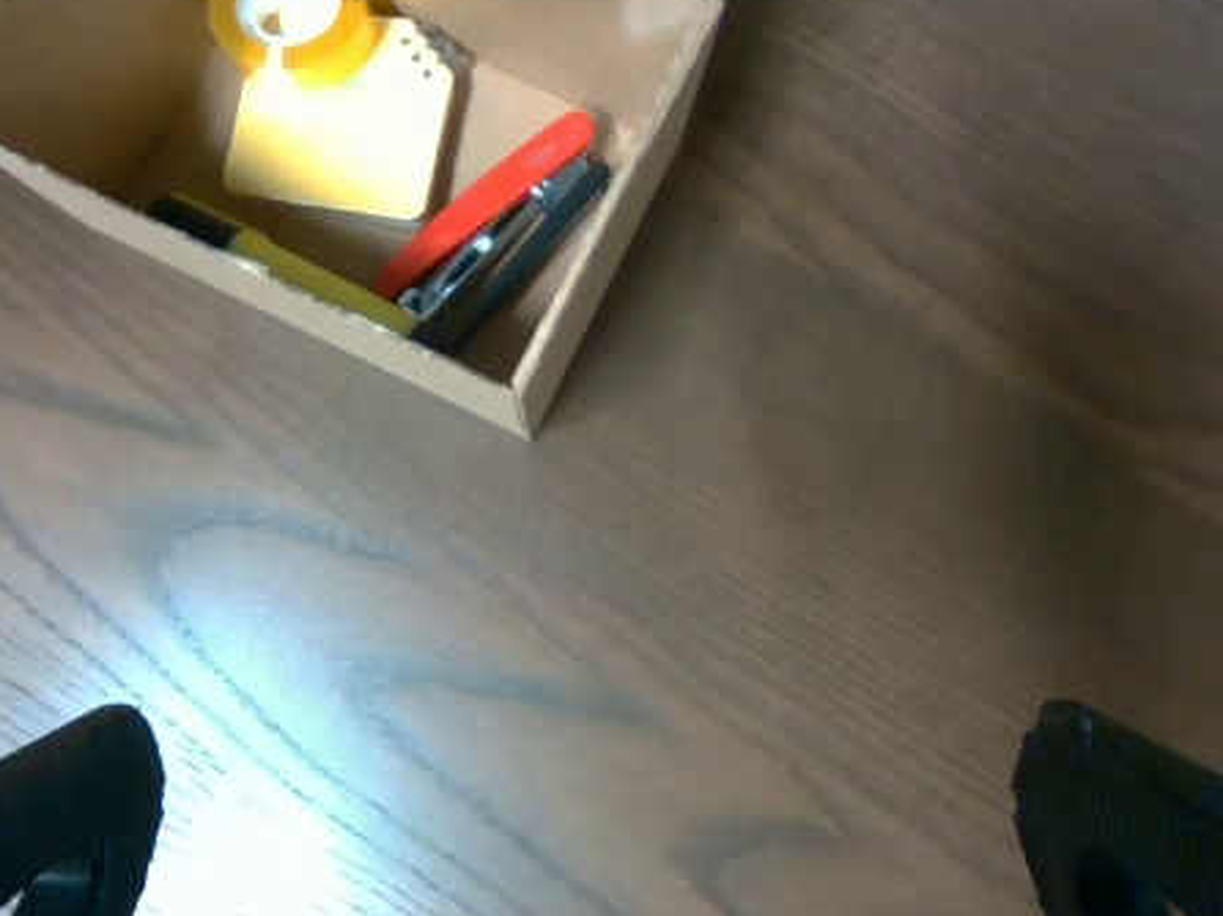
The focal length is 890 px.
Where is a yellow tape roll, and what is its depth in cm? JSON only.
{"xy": [292, 17], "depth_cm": 33.2}
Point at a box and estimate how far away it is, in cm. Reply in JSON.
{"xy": [78, 83], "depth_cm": 29.6}
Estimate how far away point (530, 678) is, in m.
0.33
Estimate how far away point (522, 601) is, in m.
0.33
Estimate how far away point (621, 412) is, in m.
0.34
